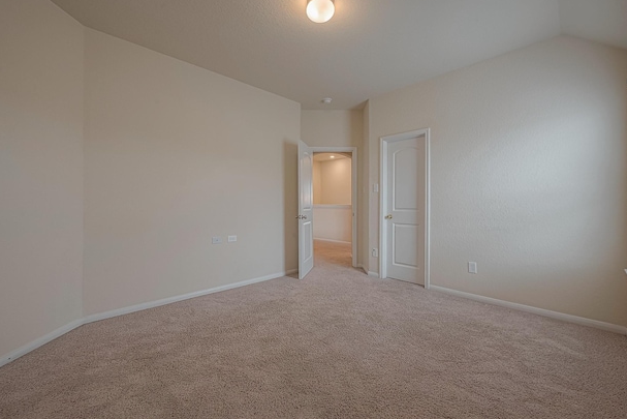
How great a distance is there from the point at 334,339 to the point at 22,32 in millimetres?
3311

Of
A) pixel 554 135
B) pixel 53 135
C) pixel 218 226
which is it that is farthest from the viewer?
pixel 218 226

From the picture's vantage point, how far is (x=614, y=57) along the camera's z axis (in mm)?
2289

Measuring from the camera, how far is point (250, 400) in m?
1.52

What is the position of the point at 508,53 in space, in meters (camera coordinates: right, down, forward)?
(2.05, -1.64, 2.81)

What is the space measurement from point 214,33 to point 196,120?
3.32ft

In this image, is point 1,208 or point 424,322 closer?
point 1,208

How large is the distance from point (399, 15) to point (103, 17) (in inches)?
100

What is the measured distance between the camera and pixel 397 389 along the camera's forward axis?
161 cm

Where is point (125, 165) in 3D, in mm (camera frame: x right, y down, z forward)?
(-1881, -445, 2667)

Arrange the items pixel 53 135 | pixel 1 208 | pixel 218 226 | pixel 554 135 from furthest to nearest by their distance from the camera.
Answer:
1. pixel 218 226
2. pixel 554 135
3. pixel 53 135
4. pixel 1 208

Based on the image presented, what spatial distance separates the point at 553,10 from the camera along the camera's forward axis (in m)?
2.19

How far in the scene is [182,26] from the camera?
2.40 meters

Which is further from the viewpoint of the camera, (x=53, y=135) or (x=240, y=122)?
(x=240, y=122)

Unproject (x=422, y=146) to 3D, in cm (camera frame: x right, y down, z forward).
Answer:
(145, -84, 357)

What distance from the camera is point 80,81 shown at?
2423mm

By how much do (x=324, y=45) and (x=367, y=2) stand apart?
65 centimetres

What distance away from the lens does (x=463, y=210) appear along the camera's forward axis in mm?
3190

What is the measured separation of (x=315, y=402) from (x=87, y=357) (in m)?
1.71

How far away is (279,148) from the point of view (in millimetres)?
4084

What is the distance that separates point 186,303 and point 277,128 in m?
2.64

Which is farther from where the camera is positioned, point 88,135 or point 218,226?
point 218,226

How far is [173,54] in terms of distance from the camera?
9.48 ft
